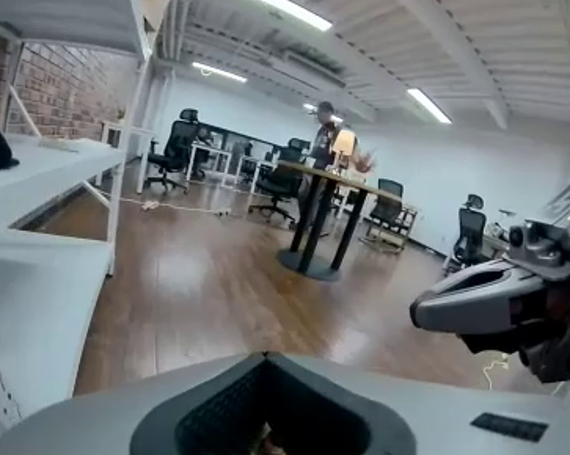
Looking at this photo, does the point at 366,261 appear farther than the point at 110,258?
Yes

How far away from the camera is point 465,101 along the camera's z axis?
10.972 ft

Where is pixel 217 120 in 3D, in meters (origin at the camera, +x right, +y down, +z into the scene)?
(-1.375, -2.240, 4.547)

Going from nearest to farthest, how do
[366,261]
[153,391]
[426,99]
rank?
[153,391] → [366,261] → [426,99]

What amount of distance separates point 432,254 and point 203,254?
4.26m

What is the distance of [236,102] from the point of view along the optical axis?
15.034ft

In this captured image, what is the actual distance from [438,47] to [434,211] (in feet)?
9.29

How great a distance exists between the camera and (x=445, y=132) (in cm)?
404.5

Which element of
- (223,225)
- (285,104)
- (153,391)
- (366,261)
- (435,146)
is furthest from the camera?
(285,104)

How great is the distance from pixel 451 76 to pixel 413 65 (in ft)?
1.98

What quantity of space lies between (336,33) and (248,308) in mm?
3851

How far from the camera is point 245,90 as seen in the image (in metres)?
4.59

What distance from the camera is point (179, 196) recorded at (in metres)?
2.82

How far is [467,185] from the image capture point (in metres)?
3.74

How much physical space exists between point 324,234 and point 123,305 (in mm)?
2680

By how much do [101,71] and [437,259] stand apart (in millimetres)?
5316

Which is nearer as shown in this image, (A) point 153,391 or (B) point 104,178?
(A) point 153,391

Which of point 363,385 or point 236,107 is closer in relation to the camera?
point 363,385

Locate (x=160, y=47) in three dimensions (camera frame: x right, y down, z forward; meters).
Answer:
(-2.361, -3.542, 3.617)

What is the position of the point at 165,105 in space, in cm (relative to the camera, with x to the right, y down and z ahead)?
(-246.8, -257.4, 430.3)

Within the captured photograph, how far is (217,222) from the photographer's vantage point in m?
2.33

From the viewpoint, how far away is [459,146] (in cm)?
384.7

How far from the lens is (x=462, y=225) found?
2834mm
